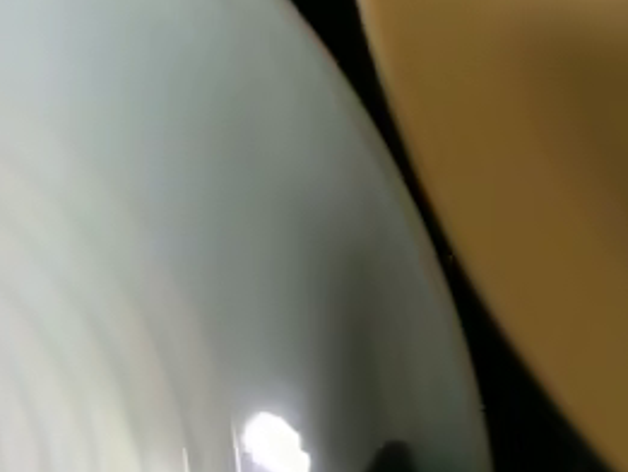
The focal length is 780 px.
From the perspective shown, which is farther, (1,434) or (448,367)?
(1,434)

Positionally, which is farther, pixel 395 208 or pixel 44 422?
pixel 44 422

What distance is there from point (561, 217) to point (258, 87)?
4.4 centimetres

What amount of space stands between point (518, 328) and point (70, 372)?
2.97 inches

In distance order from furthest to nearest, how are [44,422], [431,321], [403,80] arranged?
1. [44,422]
2. [431,321]
3. [403,80]

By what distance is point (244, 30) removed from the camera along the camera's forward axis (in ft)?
0.306

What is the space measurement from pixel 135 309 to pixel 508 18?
0.215 feet

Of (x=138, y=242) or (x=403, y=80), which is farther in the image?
(x=138, y=242)

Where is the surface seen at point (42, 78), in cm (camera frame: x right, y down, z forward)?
(-3.5, -2.1, 10.8)

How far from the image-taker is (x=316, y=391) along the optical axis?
0.100m

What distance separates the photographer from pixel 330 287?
0.095 meters

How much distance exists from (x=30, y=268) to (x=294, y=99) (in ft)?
0.154

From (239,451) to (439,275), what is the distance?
0.128 ft

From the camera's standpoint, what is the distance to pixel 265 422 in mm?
105

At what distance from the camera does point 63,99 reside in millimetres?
108

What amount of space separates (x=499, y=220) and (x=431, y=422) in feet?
0.122

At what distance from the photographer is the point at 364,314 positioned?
93 mm

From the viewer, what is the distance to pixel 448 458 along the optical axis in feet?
0.295

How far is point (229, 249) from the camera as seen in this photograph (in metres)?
0.102

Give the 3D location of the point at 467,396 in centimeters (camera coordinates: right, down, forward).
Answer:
(1.8, 1.8, 8.8)

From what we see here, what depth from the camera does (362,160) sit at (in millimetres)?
89

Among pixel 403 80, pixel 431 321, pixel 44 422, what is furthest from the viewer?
pixel 44 422

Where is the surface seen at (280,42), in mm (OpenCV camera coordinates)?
(-3, -22, 92)
